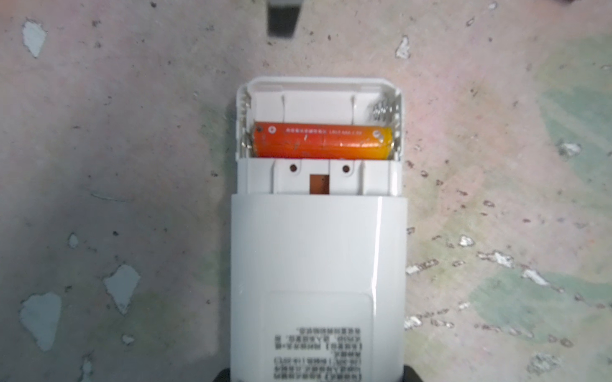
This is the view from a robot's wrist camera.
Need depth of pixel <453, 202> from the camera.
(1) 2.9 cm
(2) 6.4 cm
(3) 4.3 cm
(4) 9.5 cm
(4)
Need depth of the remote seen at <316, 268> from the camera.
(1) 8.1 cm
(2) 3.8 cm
(1)
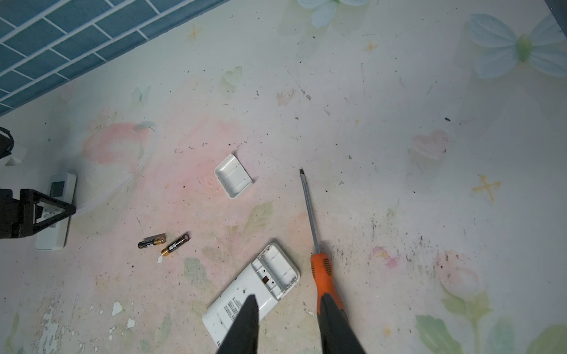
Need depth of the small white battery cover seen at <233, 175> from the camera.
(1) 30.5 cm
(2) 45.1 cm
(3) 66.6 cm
(1)
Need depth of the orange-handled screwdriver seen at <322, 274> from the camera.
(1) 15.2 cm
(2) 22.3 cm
(2)
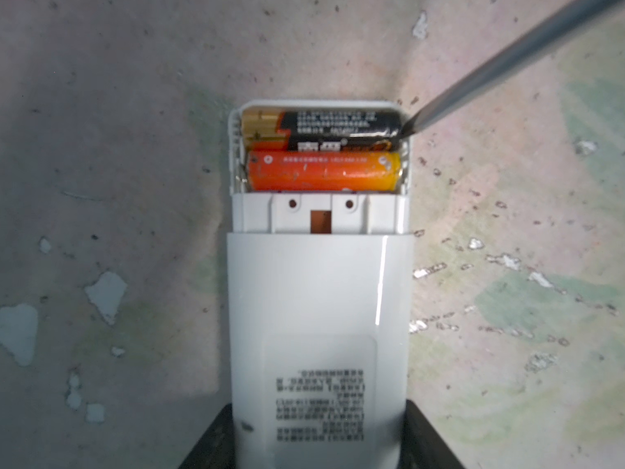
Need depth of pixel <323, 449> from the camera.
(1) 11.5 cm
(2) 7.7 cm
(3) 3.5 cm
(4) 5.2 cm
(2)
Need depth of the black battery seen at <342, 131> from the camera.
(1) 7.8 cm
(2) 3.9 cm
(1)
